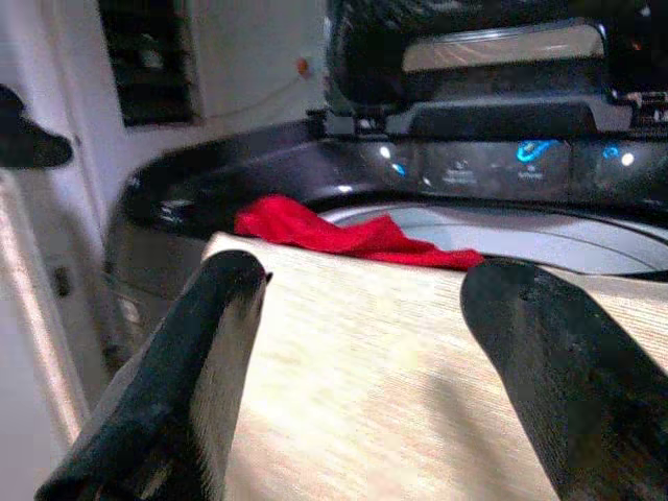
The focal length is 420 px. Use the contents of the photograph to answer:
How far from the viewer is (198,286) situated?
8.1 centimetres

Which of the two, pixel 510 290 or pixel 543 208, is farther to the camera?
pixel 543 208

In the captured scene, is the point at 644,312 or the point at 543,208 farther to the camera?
the point at 543,208

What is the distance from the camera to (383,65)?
530mm

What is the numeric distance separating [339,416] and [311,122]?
49.4 cm

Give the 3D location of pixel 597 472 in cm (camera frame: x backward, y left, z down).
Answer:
(-6.4, -4.0, 3.4)

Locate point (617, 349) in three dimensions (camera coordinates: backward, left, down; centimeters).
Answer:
(-6.4, -4.3, 1.6)

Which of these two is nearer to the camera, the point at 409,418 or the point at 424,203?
the point at 409,418

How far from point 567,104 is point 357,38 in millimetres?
258

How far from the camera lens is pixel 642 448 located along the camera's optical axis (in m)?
0.056

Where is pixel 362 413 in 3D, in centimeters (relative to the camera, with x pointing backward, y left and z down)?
(-18.3, -1.2, 7.3)

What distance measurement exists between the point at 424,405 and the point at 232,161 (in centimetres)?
38.8

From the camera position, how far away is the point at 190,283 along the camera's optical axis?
0.280 feet

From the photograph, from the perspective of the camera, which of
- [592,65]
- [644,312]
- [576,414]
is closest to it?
[576,414]

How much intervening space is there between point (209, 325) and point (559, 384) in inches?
2.31

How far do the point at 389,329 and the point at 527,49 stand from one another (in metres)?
0.411

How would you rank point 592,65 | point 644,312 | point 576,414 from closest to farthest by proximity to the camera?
point 576,414 → point 644,312 → point 592,65

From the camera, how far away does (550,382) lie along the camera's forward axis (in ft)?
0.237

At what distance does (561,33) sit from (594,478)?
483 millimetres

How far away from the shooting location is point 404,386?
17.1cm

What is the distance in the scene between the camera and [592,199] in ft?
1.540

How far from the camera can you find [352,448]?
0.613ft

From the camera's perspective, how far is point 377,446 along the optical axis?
0.180 metres
